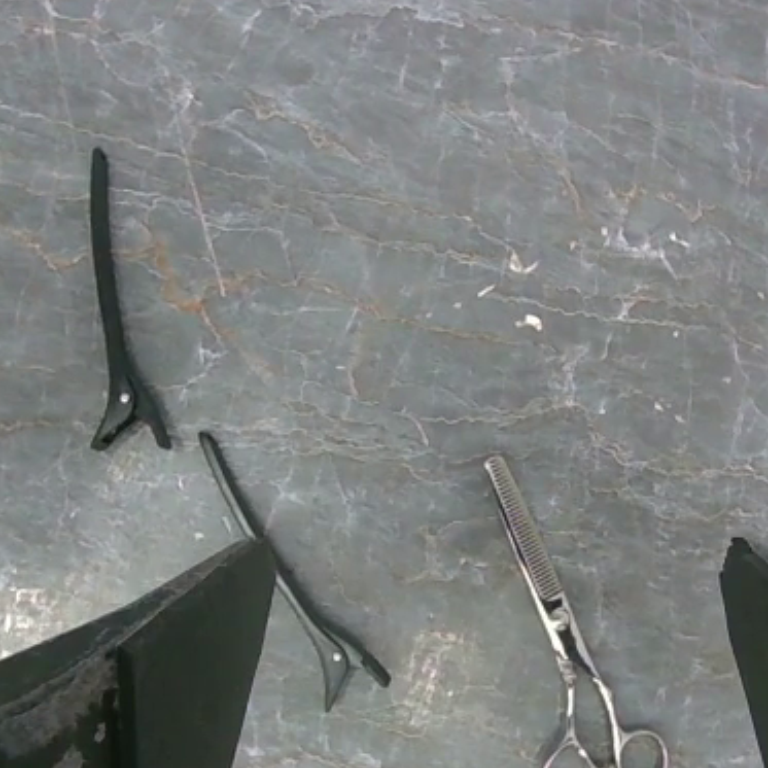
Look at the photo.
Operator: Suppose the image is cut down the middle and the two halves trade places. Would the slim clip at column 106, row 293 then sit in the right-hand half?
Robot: yes
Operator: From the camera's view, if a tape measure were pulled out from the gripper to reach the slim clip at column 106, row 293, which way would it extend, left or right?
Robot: left
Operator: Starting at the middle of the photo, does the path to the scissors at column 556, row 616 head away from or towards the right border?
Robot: towards
